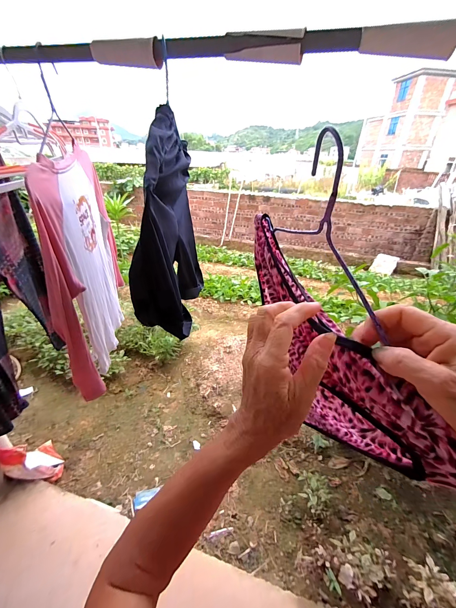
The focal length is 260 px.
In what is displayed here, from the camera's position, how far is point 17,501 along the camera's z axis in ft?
3.749

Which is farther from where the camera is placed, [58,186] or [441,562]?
[441,562]

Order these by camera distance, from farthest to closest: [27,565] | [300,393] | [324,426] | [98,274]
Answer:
1. [27,565]
2. [98,274]
3. [324,426]
4. [300,393]

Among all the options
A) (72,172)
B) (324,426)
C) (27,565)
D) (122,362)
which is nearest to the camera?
(324,426)

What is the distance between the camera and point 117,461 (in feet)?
4.765

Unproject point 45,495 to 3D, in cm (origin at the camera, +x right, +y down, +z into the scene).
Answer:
(-84.1, 88.0, 117.6)

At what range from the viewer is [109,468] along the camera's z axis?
141.6cm

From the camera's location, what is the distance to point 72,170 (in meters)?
0.519

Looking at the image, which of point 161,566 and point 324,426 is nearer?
point 161,566

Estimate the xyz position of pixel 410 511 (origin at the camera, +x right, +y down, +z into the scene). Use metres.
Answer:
(0.963, 1.099, 1.361)

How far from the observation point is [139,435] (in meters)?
1.599

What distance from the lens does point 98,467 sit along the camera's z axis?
4.668 ft

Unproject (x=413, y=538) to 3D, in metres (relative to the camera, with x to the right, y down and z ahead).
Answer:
(0.902, 1.144, 1.256)

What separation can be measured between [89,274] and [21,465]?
1.187 m

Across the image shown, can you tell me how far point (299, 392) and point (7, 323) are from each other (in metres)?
2.671

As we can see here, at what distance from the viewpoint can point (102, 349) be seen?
0.609m

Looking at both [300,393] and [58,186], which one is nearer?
[300,393]

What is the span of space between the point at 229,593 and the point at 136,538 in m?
1.132

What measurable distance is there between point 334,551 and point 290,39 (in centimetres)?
161.3

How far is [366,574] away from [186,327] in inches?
52.87

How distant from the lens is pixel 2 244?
0.756 metres

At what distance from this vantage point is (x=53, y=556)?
3.469ft

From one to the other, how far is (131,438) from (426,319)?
5.813 ft
